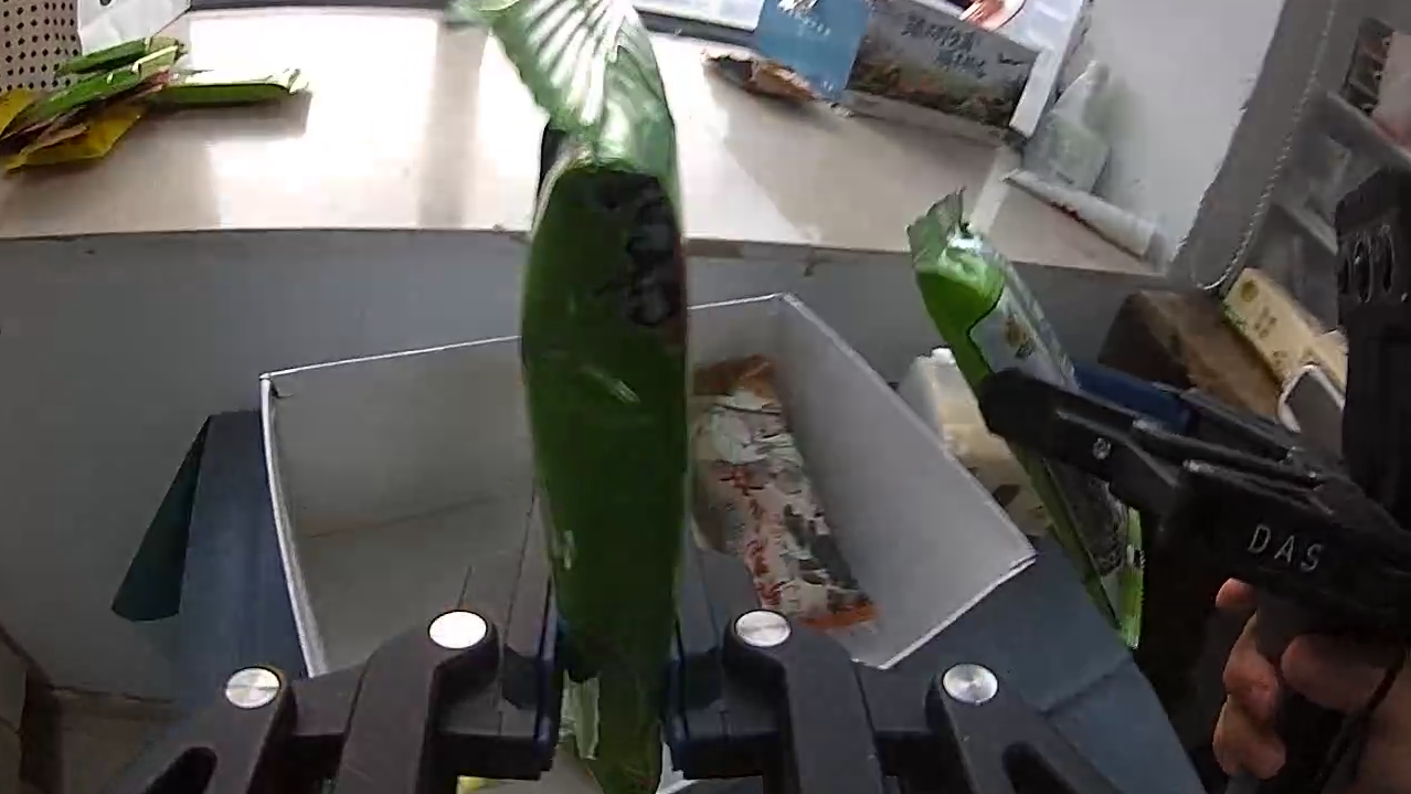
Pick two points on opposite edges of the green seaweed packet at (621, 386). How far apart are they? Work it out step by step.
Actual size ≈ 1.4 cm
Edges: (527, 401), (688, 376)
Size in the image = √((688 - 527)² + (401 - 376)²) = 163 px
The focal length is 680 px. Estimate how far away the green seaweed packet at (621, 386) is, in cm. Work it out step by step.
Distance = focal length × actual size / size in the image = 680 × 1.4 / 163 = 5.8 cm
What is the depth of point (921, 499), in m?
0.310
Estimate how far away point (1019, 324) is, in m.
0.158
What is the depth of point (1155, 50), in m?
0.572
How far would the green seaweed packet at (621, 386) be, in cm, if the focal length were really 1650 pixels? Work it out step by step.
Distance = focal length × actual size / size in the image = 1650 × 1.4 / 163 = 14.2 cm
